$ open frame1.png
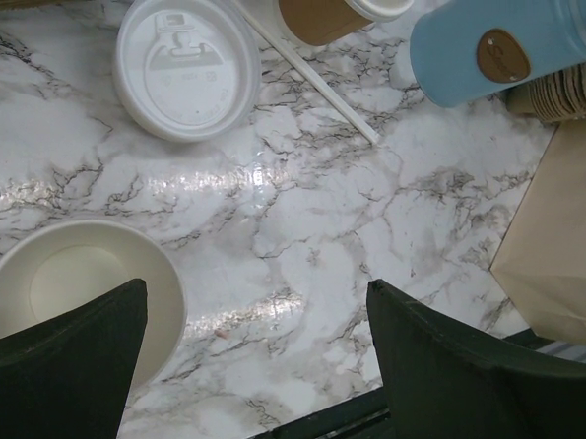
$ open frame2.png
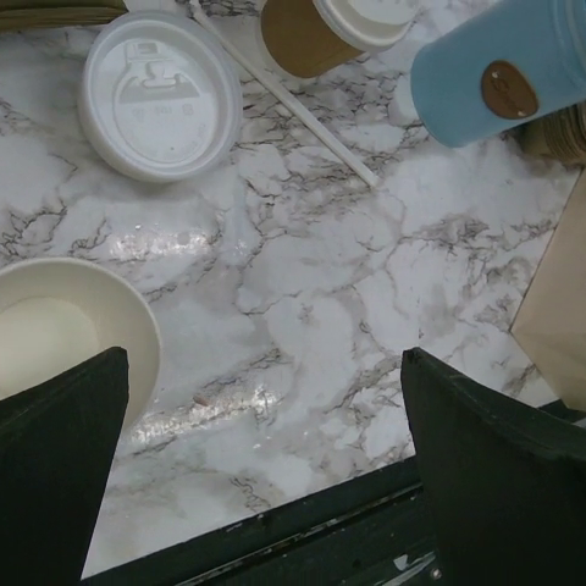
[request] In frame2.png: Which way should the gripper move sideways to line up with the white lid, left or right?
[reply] left
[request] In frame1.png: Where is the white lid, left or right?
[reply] left
